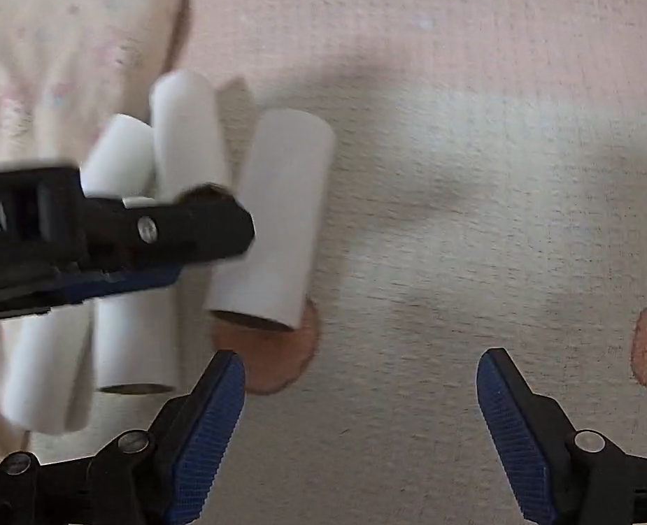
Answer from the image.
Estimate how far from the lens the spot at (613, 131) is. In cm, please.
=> 22.3 centimeters.
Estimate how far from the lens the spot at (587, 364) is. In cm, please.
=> 18.9 centimeters.
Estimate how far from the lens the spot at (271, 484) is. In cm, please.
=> 21.8 centimeters.
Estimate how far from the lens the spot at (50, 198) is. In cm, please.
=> 7.7 centimeters.
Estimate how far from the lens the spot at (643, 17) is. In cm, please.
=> 19.8 centimeters.
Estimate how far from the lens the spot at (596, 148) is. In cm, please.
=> 22.4 centimeters.
